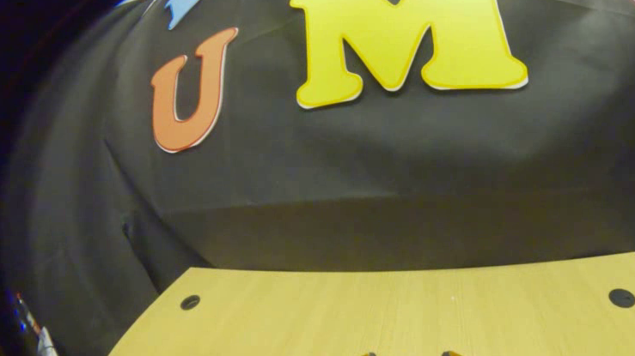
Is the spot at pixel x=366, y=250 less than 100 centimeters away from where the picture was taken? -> yep
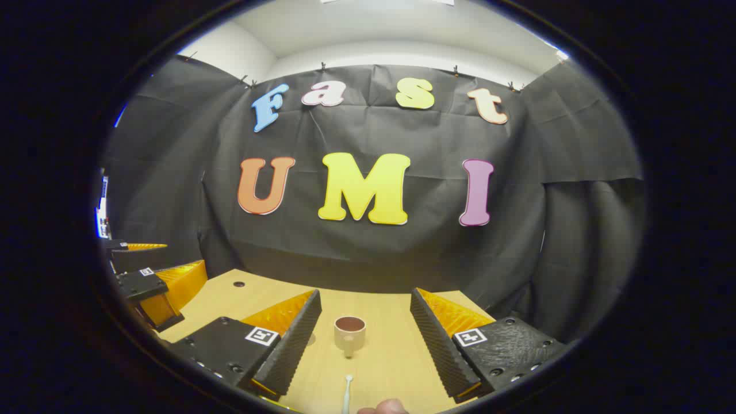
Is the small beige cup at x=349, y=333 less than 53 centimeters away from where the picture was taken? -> yep
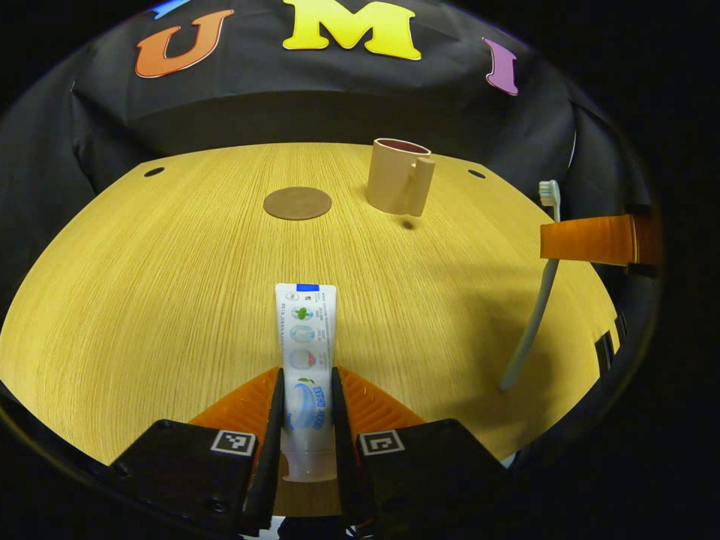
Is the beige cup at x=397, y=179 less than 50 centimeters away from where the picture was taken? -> yep
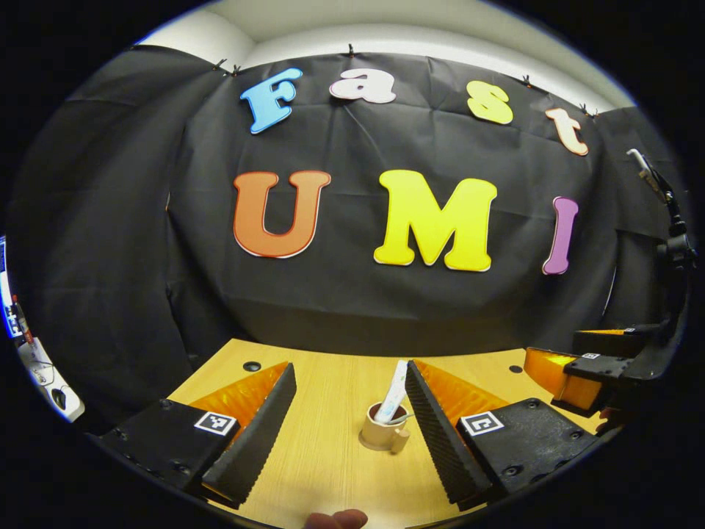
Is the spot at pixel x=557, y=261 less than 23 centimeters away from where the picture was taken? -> nope
